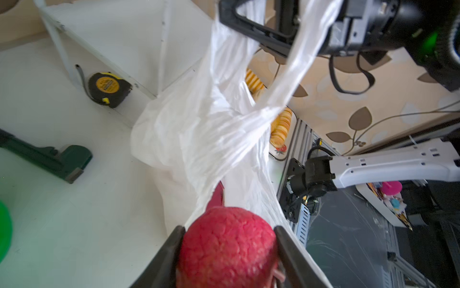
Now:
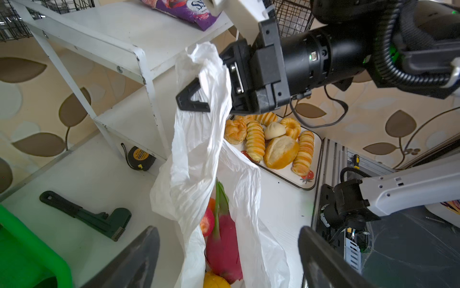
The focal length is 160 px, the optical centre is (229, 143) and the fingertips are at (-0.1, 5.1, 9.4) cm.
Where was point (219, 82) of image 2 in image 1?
out of view
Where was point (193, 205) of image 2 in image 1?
[242, 138]
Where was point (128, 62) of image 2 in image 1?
out of view
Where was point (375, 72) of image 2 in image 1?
[420, 49]
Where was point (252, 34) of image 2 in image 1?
out of view
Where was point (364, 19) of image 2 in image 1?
out of view
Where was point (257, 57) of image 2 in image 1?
out of view
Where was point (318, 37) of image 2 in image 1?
out of view
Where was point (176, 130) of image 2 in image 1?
[212, 45]
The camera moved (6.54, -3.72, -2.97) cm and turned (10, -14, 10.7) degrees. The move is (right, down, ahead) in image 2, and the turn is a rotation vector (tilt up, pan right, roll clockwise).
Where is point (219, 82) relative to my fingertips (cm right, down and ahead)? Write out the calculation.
In image 1: out of view, so can't triangulate
Depth by eye ≈ 11.2 cm
Right of the camera ≈ -0.7 cm
Down from the camera ≈ -4.0 cm
Offset = (right, down, depth) - fingertips = (-0.7, -4.0, 11.2) - (-0.1, 5.1, 9.4) = (-0.6, -9.1, 1.8) cm
Between the fingers? no
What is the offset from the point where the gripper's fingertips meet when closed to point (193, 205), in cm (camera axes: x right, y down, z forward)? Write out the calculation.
In image 1: (242, 138)
Lens distortion: small
With the camera's turn undone = (242, 138) rotated by (-10, 14, -10.7) degrees = (285, 160)
Shift in x = 285 - 193 = 92 px
Pixels from centre = 285 - 229 = 56 px
Depth = (focal length · move right - pixels from centre · move ahead) / shift = (160 · 6.54 - 56 · (-2.97)) / 92 = (1046.4 - (-166.32)) / 92 = 1212.72 / 92 = 13.2 cm
Right of the camera ≈ -3.0 cm
Down from the camera ≈ 4.8 cm
Offset = (right, down, depth) - fingertips = (-3.0, 4.8, 13.2) - (-0.1, 5.1, 9.4) = (-2.9, -0.3, 3.8) cm
Between the fingers? no
